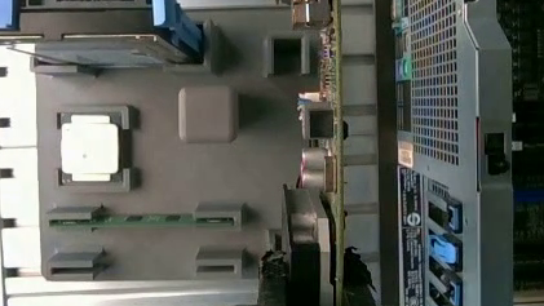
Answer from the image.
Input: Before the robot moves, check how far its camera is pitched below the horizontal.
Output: about 85 deg
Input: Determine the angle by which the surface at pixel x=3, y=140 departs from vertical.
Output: about 90 deg
